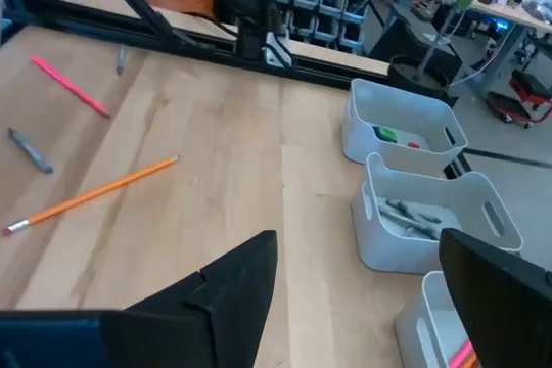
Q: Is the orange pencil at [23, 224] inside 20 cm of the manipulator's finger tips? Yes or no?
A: no
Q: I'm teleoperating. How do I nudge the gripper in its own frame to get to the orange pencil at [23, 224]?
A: left by 30.7 cm / down by 9.2 cm / forward by 19.0 cm
